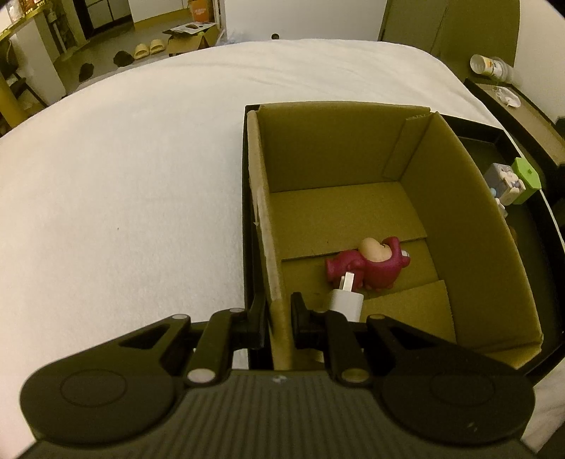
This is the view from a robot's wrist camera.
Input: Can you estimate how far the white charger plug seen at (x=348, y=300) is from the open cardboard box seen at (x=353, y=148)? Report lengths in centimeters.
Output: approx 12.7 centimeters
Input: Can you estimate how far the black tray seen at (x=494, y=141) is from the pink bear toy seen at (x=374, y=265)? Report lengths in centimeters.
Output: approx 37.1 centimeters
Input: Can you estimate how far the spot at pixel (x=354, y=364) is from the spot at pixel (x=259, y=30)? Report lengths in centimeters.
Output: approx 154.3 centimeters
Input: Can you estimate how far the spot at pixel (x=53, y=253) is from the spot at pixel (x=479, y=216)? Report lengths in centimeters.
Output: approx 41.0 centimeters
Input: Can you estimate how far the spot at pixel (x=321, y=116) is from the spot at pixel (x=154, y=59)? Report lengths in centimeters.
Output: approx 159.8 centimeters
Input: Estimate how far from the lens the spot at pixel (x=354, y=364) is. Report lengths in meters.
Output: 0.062 meters from the camera.
